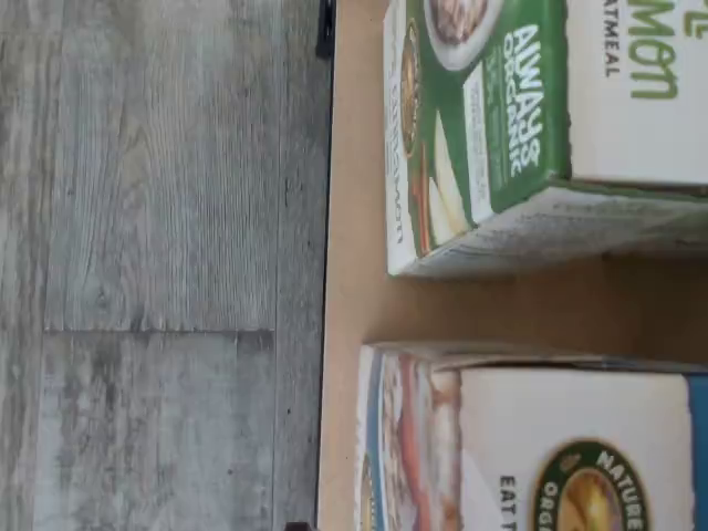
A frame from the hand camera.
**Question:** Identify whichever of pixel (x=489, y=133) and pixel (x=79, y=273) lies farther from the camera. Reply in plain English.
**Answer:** Looking at pixel (x=489, y=133) and pixel (x=79, y=273), the one further back is pixel (x=79, y=273).

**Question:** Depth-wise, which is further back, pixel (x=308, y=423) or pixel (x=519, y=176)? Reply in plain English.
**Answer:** Given pixel (x=308, y=423) and pixel (x=519, y=176), the farther one from the lens is pixel (x=308, y=423).

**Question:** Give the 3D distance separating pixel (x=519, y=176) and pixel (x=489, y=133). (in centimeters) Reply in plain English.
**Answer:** The Euclidean distance from pixel (x=519, y=176) to pixel (x=489, y=133) measures 2.3 centimeters.

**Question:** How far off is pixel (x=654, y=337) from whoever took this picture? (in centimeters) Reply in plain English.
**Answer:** The camera depth at pixel (x=654, y=337) is 32.8 centimeters.

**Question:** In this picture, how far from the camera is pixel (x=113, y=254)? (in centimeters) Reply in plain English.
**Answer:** Pixel (x=113, y=254) is at a depth of 39.4 centimeters.

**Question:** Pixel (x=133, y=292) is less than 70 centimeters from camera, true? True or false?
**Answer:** True.

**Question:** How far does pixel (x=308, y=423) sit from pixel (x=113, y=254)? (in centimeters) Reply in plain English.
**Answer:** The segment joining pixel (x=113, y=254) and pixel (x=308, y=423) has a length of 15.1 centimeters.

